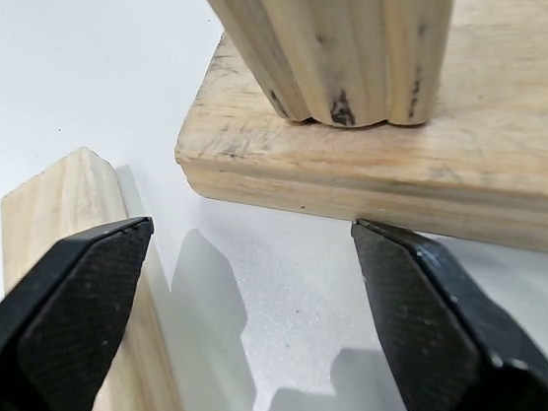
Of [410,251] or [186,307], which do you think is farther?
[186,307]

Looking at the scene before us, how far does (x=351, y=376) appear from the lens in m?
0.080

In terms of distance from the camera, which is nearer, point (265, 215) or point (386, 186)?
point (386, 186)

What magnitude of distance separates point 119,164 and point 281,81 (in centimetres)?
9.1

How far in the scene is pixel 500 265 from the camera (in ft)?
0.277

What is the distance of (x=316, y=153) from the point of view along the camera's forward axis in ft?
0.273

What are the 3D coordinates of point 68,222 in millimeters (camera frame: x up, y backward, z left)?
(-6, -99, 70)

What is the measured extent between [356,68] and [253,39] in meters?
0.022

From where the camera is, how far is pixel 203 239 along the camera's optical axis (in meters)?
0.107

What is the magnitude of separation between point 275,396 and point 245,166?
0.065 metres

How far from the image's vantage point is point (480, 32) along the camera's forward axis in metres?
0.088

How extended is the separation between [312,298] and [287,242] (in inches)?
0.78

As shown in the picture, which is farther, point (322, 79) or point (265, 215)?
point (265, 215)

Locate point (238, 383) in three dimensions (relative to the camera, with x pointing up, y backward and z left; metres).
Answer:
(-0.051, -0.084, 0.010)

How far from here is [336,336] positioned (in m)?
0.085

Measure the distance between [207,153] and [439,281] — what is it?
69mm

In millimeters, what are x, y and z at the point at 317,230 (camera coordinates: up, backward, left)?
(-8, -100, -15)

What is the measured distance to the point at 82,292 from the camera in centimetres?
5.9

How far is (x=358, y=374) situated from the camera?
0.261 ft

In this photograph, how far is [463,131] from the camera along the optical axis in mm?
75

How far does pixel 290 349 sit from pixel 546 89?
3.73 inches
